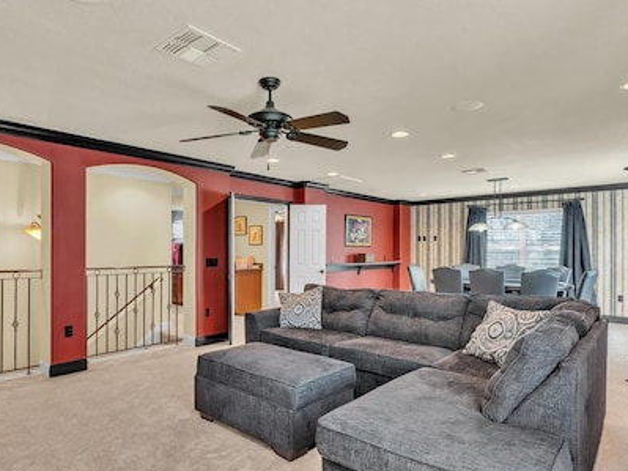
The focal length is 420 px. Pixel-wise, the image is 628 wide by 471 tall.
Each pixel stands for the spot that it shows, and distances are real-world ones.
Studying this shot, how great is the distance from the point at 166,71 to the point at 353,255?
21.1ft

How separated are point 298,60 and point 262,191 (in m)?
4.21

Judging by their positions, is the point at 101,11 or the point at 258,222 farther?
the point at 258,222

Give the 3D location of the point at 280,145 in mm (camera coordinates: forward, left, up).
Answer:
(4759, 384, 1016)

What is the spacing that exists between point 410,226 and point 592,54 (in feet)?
25.5

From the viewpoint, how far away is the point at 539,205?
8.27 m

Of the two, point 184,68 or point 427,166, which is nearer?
point 184,68

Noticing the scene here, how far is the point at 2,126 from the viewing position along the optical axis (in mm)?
3794

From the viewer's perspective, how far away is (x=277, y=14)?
2092 mm

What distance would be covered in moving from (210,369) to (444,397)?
168cm

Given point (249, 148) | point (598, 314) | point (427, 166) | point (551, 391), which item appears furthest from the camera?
point (427, 166)

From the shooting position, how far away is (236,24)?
7.13ft

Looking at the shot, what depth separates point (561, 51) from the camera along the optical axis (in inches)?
98.1

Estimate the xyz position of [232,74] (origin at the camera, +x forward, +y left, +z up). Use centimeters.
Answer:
(277, 55, 106)

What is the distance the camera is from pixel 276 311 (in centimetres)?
426

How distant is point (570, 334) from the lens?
208 centimetres

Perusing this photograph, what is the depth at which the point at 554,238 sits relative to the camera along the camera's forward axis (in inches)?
320

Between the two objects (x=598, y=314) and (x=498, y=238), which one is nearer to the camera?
(x=598, y=314)

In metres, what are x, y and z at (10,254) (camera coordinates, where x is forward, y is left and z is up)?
(5.52, 4.11, -0.26)

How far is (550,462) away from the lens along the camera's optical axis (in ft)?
5.24

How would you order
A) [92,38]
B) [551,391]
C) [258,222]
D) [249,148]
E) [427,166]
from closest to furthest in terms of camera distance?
[551,391]
[92,38]
[249,148]
[427,166]
[258,222]

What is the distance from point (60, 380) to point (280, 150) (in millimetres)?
3351

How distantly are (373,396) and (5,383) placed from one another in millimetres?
3662
